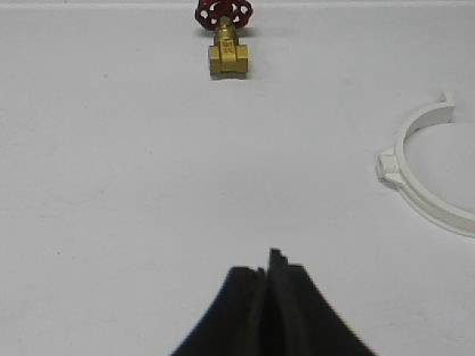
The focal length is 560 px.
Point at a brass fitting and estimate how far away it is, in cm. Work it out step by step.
Position in the image: (226, 54)
Edge pixels: (212, 45), (244, 45)
Span in the image = 244 - 212 = 32 px
Actual span ≈ 2.8 cm
Depth = focal length × actual span / span in the image = 560 × 2.8 / 32 = 49.0 cm
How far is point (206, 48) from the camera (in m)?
0.519
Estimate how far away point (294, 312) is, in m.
0.099
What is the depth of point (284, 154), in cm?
44.4
